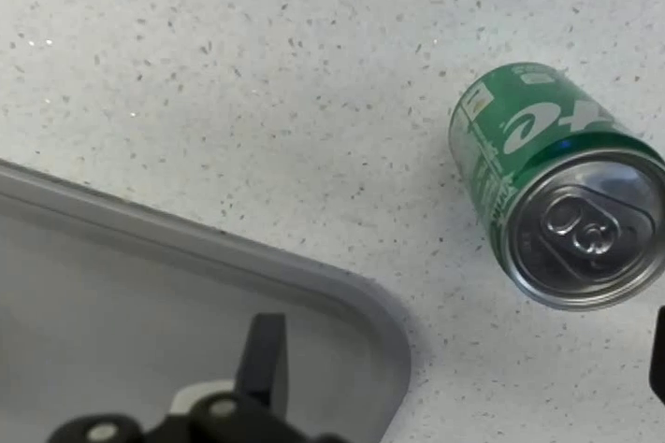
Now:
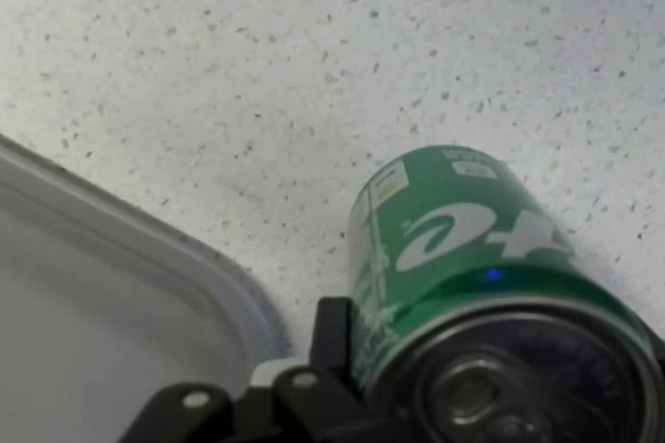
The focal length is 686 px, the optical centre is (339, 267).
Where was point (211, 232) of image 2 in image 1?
[339, 262]
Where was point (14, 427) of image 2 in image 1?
hidden
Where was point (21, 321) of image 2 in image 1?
[205, 357]
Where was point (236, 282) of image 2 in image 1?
[365, 297]
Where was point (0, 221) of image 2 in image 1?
[183, 286]
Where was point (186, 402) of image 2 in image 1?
on the gripper
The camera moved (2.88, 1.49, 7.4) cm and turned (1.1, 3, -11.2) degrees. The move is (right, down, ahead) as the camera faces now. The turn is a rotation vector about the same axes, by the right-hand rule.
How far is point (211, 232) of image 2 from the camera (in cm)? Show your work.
In image 1: (339, 262)
Lens distortion: small
Corrected for the turn = (339, 262) rotated by (-1.1, -3, 11.2) degrees = (303, 272)
Parallax in x = 303 - 211 = 92 px
Pixels from centre = 303 - 339 = -36 px
Depth = (focal length * move right - pixels from centre * move ahead) / parallax = (686 * 2.88 - (-36) * 7.4) / 92 = (1975.68 - (-266.4)) / 92 = 2242.08 / 92 = 24.4 cm
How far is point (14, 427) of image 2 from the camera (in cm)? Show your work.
In image 1: hidden, so can't triangulate
Estimated depth ≈ 28.4 cm
